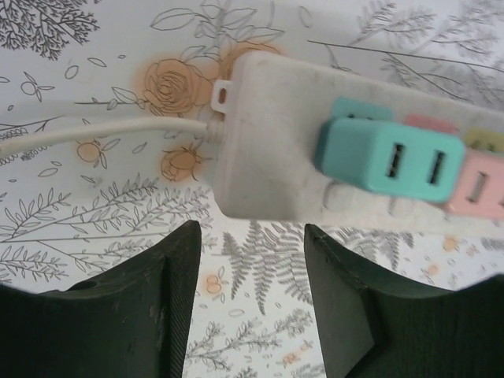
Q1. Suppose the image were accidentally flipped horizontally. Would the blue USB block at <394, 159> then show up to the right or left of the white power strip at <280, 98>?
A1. left

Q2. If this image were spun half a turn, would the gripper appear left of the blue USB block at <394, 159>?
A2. no

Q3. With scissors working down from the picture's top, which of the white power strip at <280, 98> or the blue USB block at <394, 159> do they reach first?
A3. the white power strip

